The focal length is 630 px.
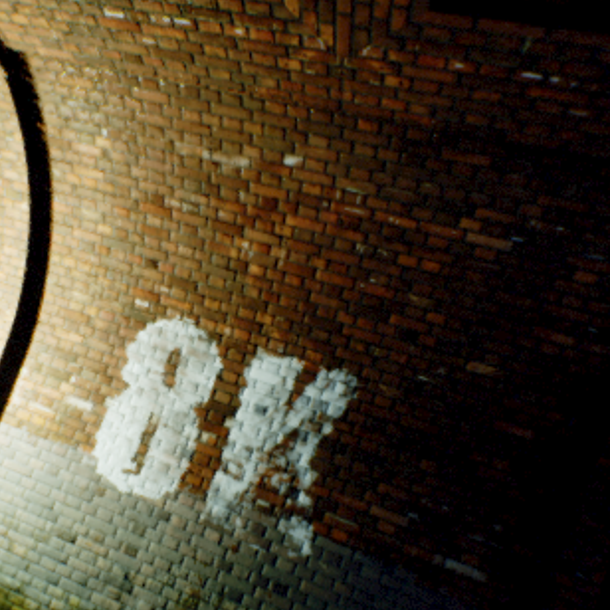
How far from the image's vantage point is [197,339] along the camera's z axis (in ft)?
17.7

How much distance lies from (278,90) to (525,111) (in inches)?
55.2

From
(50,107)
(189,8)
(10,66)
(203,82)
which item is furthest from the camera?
(50,107)

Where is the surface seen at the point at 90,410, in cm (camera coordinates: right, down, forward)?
(-192, 95, 536)

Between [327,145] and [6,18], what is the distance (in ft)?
7.59

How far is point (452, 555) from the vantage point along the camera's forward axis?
486cm

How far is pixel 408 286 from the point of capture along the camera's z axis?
4.96 m

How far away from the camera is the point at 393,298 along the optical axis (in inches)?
198

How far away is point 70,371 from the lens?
5.48 metres

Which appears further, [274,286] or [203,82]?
[274,286]

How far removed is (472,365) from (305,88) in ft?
7.70

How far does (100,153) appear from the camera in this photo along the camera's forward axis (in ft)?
16.8

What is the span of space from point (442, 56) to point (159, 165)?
2.32 meters

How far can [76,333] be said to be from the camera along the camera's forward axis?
555 cm

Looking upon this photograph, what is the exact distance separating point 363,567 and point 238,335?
2.09m

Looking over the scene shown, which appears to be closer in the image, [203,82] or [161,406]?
[203,82]

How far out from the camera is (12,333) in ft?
17.8

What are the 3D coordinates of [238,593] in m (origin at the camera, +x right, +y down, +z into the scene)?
(-0.52, 2.30, 4.79)

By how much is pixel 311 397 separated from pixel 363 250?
4.04ft

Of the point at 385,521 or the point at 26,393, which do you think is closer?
the point at 385,521

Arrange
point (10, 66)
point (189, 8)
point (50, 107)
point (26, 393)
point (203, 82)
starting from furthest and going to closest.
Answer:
point (26, 393), point (50, 107), point (10, 66), point (203, 82), point (189, 8)

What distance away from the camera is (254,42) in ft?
12.6

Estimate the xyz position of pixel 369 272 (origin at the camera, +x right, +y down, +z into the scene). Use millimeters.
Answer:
(445, -213, 4993)
